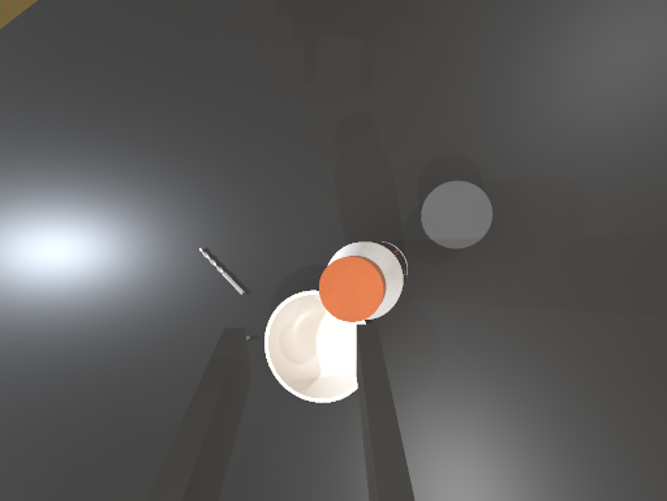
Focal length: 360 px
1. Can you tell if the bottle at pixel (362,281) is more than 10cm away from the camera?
Yes.
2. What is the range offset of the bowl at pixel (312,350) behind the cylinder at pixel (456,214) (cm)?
4.9cm.
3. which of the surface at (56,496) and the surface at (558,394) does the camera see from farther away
The surface at (56,496).
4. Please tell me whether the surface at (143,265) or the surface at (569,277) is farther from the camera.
The surface at (143,265).
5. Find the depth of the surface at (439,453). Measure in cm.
26.7cm.
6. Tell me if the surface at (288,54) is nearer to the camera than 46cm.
Yes.
